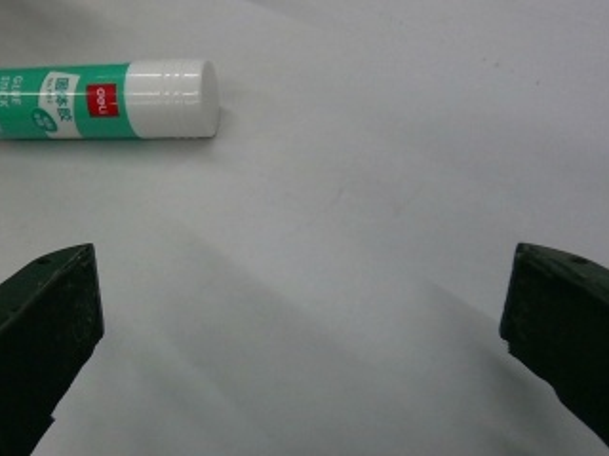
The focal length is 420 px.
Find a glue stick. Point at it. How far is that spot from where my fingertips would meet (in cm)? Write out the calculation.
Where the fingertips would meet: at (294, 251), depth ≈ 11.2 cm
Glue stick: at (145, 99), depth ≈ 13.1 cm
Ahead = object depth - fingertip depth = 13.1 - 11.2 = 1.9 cm
Right of the fingertips ≈ -4.6 cm
Down from the fingertips ≈ -4.7 cm
Straight-line distance = √(ahead² + right² + down²) = √(1.9² + (-4.6)² + (-4.7)²) = 6.8 cm
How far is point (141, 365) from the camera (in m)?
0.113
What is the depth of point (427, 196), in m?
0.128
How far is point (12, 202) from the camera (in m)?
0.145
